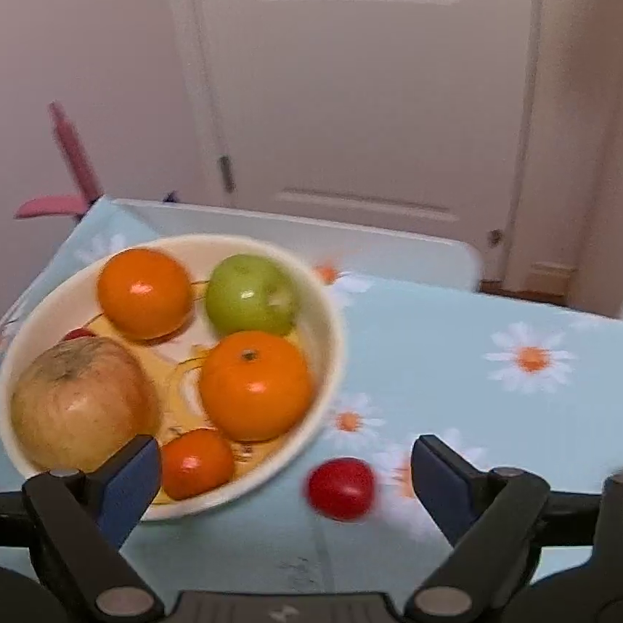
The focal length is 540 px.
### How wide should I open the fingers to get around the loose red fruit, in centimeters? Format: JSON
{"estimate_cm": 3.4}

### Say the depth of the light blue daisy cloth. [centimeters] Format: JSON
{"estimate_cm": 27.6}

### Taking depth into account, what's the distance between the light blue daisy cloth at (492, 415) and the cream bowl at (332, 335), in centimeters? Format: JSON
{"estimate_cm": 9.9}

